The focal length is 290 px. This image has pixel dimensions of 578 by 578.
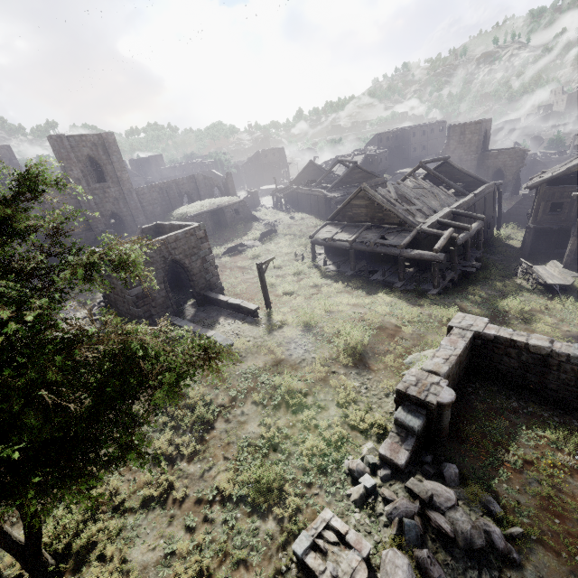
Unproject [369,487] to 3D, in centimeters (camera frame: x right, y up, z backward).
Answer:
(235, -576, -839)

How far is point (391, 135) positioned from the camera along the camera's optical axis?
5831 cm

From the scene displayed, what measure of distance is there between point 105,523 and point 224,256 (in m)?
23.6

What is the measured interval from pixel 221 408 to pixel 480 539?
28.9ft

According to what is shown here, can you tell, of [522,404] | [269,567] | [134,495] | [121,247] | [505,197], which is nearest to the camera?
[121,247]

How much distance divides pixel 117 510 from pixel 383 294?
57.3 feet

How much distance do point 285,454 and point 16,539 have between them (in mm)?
6941

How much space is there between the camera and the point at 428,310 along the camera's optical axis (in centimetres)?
1722

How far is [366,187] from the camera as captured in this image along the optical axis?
2273 cm

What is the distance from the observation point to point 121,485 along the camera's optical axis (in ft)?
30.3

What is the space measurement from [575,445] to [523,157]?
46865 millimetres

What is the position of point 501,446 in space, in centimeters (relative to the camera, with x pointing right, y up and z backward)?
(712, -528, -968)

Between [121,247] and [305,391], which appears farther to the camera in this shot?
[305,391]

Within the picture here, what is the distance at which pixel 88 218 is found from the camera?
3136 cm

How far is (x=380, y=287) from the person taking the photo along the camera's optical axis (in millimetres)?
21781

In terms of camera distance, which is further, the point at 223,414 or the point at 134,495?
the point at 223,414

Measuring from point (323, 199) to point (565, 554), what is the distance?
35193 millimetres

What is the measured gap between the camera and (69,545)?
7.83 m

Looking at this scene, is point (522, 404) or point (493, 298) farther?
point (493, 298)

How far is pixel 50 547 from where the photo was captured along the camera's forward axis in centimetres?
759

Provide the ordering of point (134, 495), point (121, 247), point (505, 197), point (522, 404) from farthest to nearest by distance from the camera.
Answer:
1. point (505, 197)
2. point (522, 404)
3. point (134, 495)
4. point (121, 247)

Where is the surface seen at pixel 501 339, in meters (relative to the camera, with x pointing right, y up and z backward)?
(8.55, -2.01, -11.62)

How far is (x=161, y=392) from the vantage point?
5105 mm
